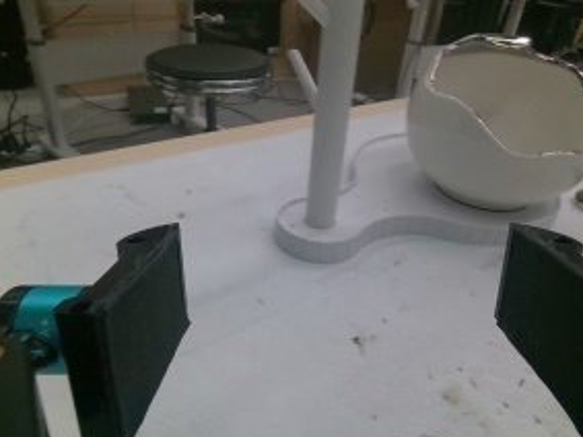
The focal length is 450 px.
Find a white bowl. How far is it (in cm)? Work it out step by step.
Location: (509, 122)
Edge pixels: (461, 201), (543, 56)
Apparent size = √((543 − 461)² + (201 − 56)²) = 167 px
Real size ≈ 12.7 cm
Depth = focal length × real size ÷ apparent size = 450 × 12.7 ÷ 167 = 34.2 cm
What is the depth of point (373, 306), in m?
0.25
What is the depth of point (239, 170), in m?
0.38
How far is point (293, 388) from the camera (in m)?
0.20
